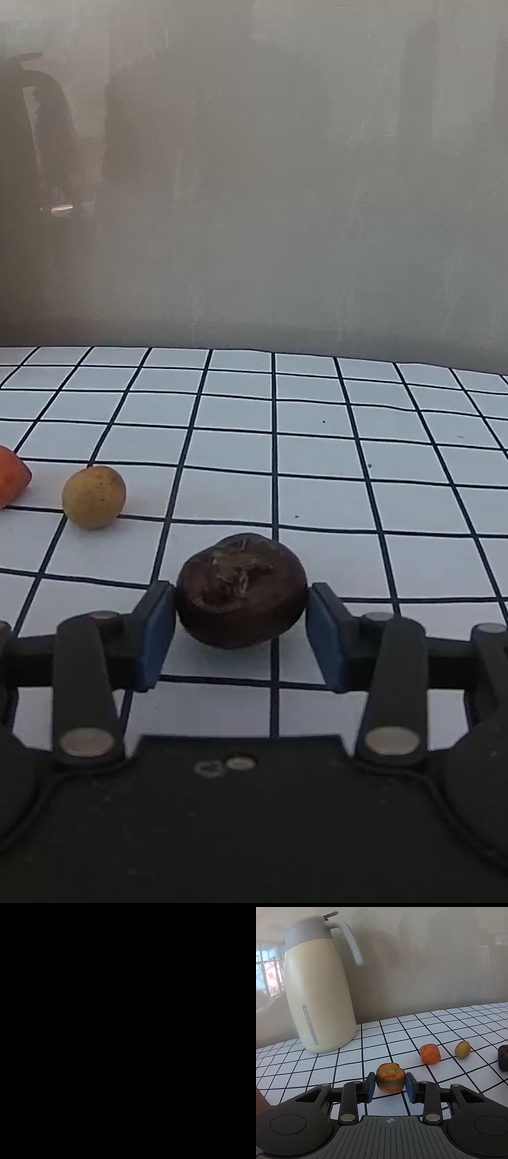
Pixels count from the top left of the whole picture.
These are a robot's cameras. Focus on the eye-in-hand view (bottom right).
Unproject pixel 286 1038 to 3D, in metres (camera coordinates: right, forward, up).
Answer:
(-0.306, 0.392, -0.013)

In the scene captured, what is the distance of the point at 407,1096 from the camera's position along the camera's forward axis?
162mm

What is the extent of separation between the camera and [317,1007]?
0.233 metres

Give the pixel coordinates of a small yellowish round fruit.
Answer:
(462, 1049)

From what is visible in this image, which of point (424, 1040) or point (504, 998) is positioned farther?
point (504, 998)

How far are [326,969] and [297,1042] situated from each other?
0.219m

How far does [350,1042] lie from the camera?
30.0cm

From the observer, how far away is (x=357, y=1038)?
0.307m

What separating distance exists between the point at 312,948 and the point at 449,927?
0.371m

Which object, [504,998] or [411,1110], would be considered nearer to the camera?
[411,1110]

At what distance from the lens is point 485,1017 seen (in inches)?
12.34

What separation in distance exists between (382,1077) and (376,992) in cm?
27.9

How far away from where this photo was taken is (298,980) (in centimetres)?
21.2

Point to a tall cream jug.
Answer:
(320, 998)

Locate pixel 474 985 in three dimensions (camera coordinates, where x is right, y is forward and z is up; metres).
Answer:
(0.303, 0.391, 0.163)

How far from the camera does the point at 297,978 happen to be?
0.689 ft

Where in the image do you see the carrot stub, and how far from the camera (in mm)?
[390, 1077], 140 mm

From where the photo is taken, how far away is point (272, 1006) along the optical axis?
0.346 m

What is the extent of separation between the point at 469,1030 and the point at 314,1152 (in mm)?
324

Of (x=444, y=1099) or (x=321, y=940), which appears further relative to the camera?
(x=321, y=940)

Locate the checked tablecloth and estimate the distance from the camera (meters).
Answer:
(477, 1027), 0.276 meters
